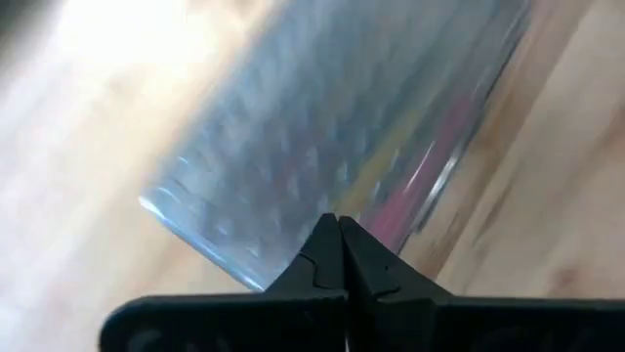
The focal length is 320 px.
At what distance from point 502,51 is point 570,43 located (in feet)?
0.142

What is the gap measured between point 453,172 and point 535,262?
6.8 centimetres

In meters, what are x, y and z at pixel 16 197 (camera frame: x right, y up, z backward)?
(-0.214, -0.013, -0.224)

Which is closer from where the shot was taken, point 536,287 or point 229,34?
point 536,287

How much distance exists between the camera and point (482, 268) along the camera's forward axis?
0.596ft

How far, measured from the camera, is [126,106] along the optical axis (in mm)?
231

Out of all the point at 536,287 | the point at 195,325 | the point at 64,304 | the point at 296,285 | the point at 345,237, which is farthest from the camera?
the point at 64,304

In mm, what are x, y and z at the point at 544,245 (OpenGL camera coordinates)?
(132, -38, -181)

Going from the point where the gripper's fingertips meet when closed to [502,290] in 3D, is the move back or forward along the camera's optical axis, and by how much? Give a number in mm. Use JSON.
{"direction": "forward", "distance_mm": 69}

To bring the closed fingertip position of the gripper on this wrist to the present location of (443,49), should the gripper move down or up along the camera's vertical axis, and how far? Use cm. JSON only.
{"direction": "up", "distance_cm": 10.4}

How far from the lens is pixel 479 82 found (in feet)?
0.673

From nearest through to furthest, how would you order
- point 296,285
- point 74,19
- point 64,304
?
point 296,285, point 64,304, point 74,19

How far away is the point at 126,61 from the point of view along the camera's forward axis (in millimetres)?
239

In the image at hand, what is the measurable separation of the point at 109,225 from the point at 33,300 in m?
0.067

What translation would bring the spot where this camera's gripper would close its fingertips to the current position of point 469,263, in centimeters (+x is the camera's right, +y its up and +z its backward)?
(8.0, -3.0, -7.4)

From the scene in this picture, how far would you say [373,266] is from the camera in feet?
0.232

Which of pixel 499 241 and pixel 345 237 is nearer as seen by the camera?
pixel 345 237

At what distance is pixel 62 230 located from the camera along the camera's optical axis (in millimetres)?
214

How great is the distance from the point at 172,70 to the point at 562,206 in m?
0.273

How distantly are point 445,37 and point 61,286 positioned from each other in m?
0.302

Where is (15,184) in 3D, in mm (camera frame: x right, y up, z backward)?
(-216, -4, -226)

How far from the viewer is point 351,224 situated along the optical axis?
9.9 cm

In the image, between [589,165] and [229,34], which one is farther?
[229,34]

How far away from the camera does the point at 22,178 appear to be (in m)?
0.226

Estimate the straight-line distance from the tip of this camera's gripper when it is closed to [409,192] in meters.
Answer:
0.093

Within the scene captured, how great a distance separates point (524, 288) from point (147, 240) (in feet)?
0.759

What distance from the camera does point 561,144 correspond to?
0.631ft
